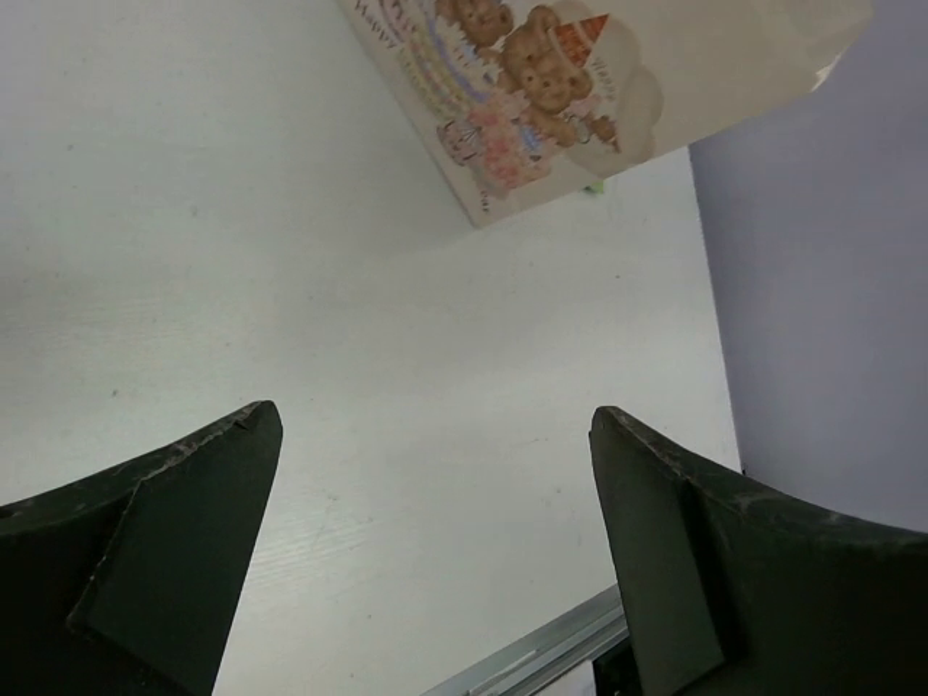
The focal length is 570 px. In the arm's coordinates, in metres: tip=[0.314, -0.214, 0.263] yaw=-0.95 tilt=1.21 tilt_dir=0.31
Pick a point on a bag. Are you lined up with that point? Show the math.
Bag: at (532, 100)
Spot straight below the gripper: (185, 449)
Error right in the picture ≈ 0.156 m
Error up in the picture ≈ 0.224 m
Picture right, in the arm's axes = (cos(yaw), sin(yaw)) = (cos(-0.95), sin(-0.95)) = (0.582, -0.813)
Picture up, in the arm's axes = (-sin(yaw), cos(yaw)) = (0.813, 0.582)
Move = error right * picture right + error up * picture up = 0.156 * (0.582, -0.813) + 0.224 * (0.813, 0.582) = (0.273, 0.004) m
New position = tip + move = (0.314, -0.214) + (0.273, 0.004) = (0.587, -0.210) m
Distance to move = sqrt(0.273^2 + 0.004^2) = 0.273 m
Lined up (within 0.02 m)? 0.273 >= 0.02, so no
